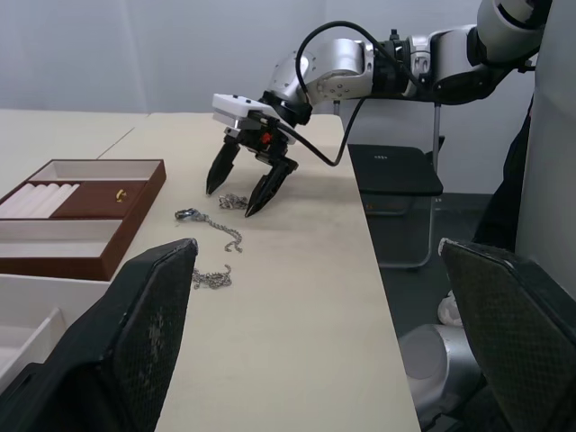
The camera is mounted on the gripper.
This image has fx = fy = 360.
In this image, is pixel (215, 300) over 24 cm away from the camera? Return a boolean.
true
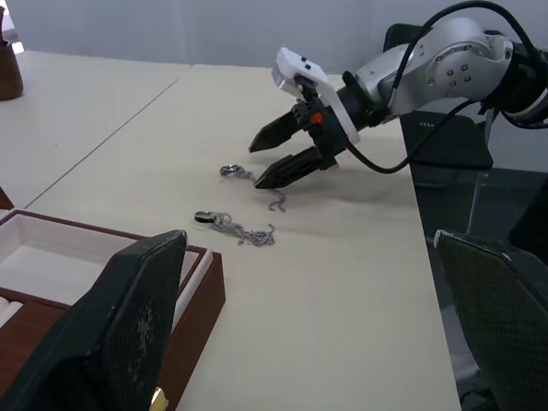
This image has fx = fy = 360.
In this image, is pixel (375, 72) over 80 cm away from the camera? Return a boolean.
false
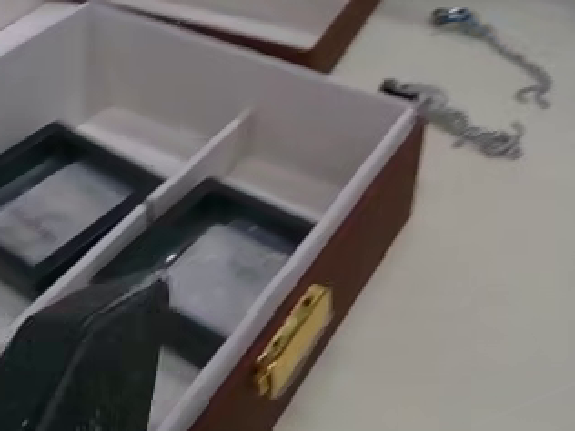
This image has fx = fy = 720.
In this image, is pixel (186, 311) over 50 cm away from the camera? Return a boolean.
false
